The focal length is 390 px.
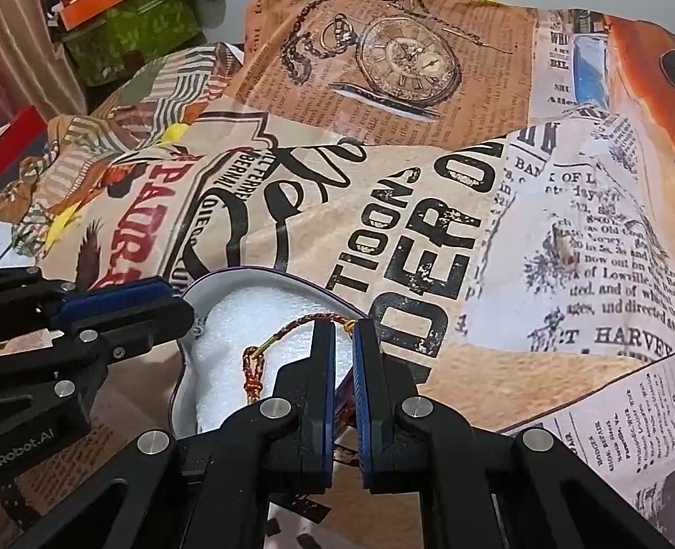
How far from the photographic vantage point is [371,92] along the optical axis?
0.397m

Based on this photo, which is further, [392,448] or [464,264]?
[464,264]

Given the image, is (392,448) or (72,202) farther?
(72,202)

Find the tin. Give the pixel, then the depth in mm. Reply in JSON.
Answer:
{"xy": [248, 276], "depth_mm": 197}

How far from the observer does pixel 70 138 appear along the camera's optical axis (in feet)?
2.347

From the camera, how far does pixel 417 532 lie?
0.113 metres

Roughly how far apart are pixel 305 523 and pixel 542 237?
0.194 meters

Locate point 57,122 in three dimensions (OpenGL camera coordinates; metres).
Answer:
(-0.712, 0.364, -0.737)

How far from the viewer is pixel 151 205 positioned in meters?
0.256

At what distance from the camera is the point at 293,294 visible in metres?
0.191

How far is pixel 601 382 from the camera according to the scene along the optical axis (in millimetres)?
131

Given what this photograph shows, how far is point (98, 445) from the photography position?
168mm

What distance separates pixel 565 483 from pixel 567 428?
0.085m

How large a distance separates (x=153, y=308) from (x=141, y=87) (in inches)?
38.92

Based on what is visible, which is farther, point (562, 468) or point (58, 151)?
point (58, 151)

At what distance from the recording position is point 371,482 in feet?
0.233

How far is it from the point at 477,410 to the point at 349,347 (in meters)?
0.063

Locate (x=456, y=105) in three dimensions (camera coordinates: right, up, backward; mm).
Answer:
(138, 191, -401)

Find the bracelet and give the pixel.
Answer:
(253, 373)
